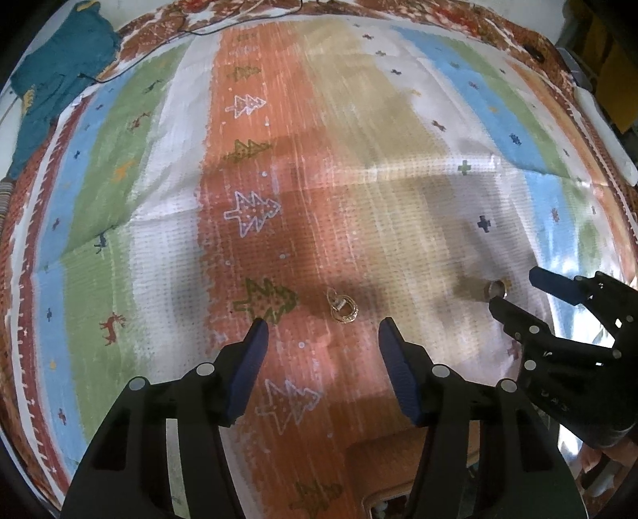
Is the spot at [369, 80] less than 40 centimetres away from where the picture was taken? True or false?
True
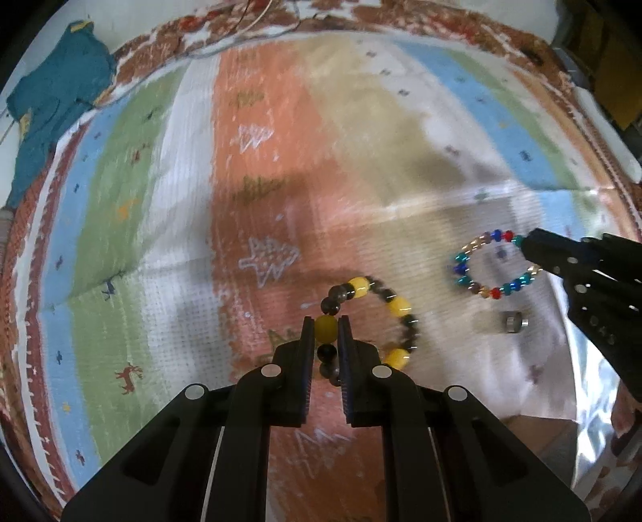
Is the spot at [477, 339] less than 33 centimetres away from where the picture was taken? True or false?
True
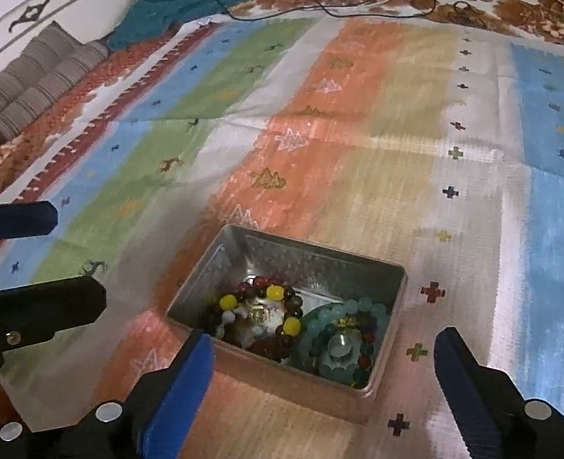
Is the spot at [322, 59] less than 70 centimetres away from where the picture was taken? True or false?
True
